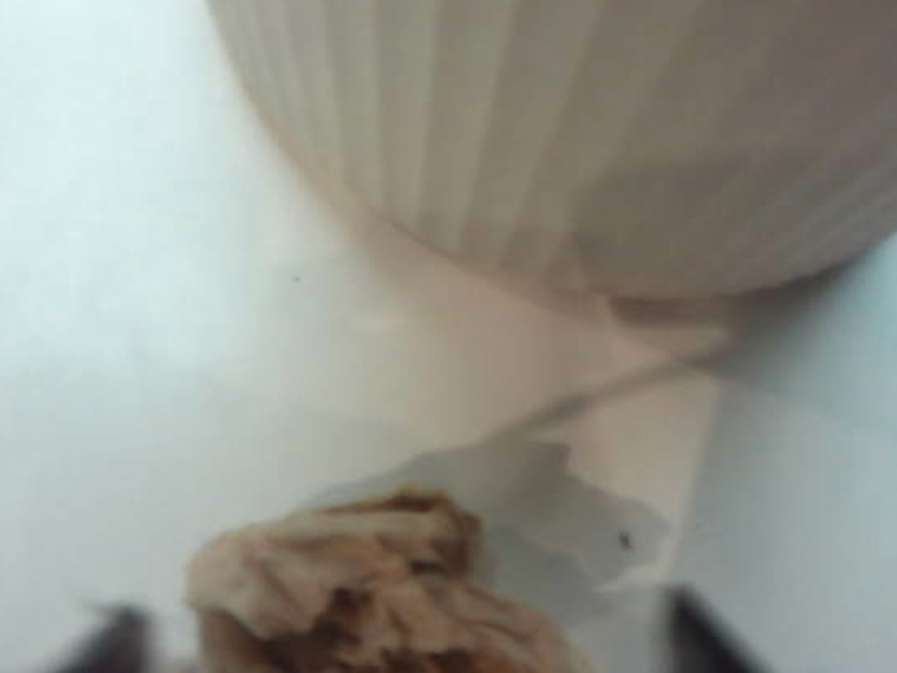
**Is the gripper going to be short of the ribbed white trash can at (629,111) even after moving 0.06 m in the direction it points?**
No

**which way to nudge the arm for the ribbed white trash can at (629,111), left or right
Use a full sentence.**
Relative to my fingers, the ribbed white trash can at (629,111) is on my right.

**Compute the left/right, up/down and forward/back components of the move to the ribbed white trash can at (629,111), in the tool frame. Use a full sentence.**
Using the gripper's own axes, the move from the fingertips to the ribbed white trash can at (629,111) is 0.028 m right, 0.058 m up and 0.027 m forward.

